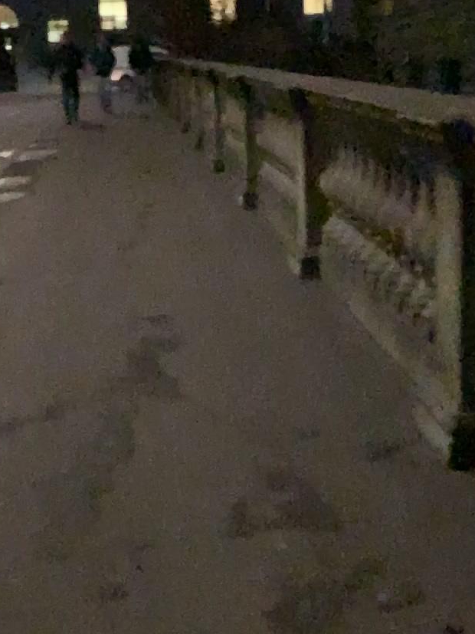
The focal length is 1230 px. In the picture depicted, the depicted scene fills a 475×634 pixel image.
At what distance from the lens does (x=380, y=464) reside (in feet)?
12.7

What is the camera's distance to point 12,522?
12.0 ft

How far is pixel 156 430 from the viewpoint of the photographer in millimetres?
4428

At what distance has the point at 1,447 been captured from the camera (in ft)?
14.3

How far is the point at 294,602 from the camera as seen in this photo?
2.99 meters
